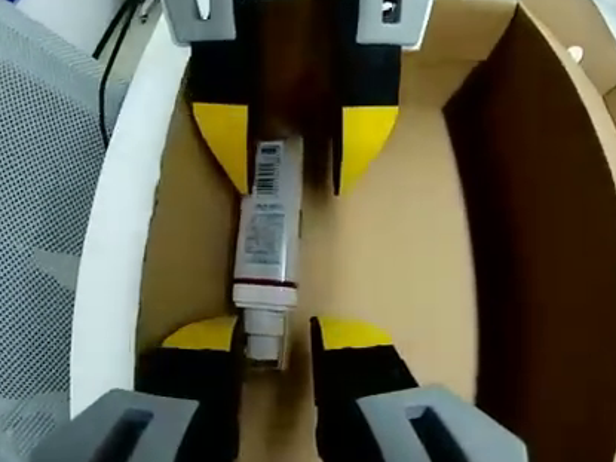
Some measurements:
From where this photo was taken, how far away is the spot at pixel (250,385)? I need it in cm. The camera is 14.4cm from the spot at pixel (250,385).
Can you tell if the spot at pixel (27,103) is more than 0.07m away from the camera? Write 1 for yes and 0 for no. 1
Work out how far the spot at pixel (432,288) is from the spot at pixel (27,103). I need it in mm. It's about 308mm.
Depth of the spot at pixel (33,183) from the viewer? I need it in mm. 170mm from the camera.
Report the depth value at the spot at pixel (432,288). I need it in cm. Estimated at 15.1cm.
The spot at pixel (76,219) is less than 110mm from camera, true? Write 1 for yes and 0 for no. 0
